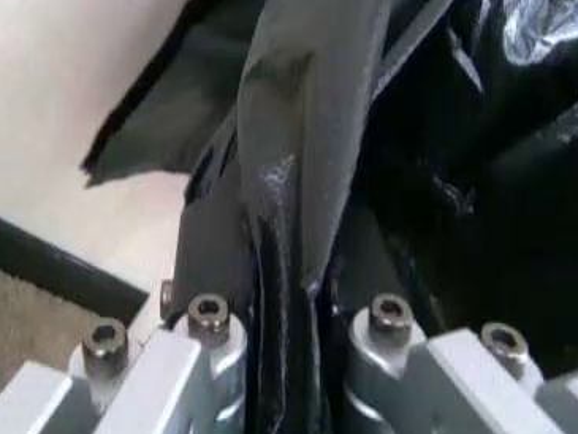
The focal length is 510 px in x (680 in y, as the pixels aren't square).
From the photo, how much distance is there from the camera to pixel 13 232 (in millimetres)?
461

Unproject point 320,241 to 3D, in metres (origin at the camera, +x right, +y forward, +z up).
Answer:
(0.006, 0.099, -0.003)

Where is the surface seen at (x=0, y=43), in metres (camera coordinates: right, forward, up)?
(-0.203, 0.334, 0.092)

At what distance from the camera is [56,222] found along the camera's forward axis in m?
0.467

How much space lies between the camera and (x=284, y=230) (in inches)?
4.00

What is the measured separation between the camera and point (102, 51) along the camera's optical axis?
36.1 centimetres

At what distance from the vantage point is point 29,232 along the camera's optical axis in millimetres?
468

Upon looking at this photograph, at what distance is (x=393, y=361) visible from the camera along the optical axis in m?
0.088

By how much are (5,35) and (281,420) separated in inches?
13.07

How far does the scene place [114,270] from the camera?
532mm

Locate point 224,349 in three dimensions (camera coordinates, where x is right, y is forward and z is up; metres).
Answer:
(-0.011, 0.087, -0.017)

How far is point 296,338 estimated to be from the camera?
0.095 m

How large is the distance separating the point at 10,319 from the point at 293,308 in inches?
19.44

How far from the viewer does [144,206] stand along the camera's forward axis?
0.480m
